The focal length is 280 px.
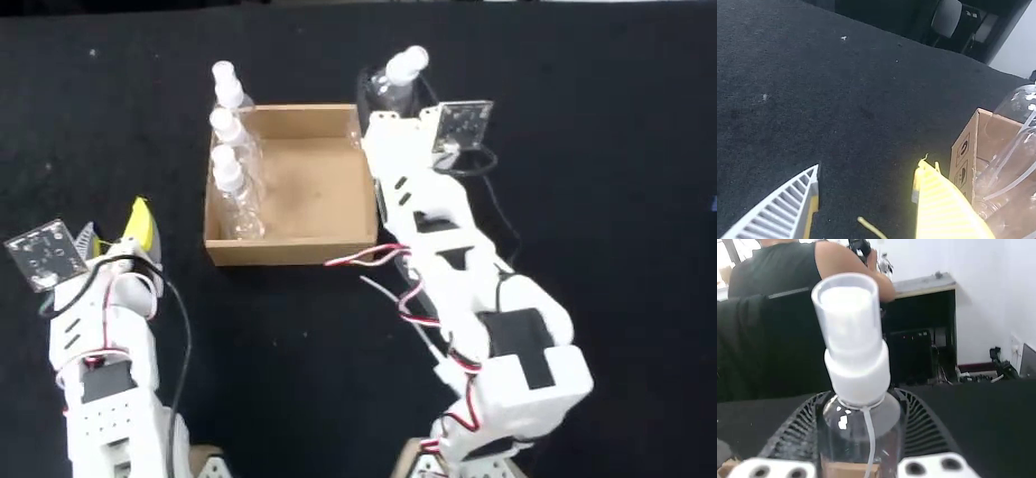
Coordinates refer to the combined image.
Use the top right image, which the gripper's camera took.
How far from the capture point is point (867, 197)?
27.8cm

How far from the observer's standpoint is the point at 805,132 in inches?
12.38

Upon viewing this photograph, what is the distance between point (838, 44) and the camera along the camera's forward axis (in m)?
0.465

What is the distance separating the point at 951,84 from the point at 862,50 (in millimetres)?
152

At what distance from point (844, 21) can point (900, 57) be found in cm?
13.3

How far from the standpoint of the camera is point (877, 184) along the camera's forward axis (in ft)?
0.956

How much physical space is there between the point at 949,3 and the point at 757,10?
0.411 metres

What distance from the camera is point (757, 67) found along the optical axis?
37.2cm

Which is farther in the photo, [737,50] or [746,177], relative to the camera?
[737,50]

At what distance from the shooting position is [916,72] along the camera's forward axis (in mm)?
461

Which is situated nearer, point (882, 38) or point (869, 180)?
point (869, 180)

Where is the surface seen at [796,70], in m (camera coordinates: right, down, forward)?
(-0.111, -0.068, 0.390)

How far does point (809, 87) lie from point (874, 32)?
0.210 m

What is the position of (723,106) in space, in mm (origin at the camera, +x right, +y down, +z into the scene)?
(-171, -15, 310)

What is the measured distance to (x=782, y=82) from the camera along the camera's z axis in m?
0.363

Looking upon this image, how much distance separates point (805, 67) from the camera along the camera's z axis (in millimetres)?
399
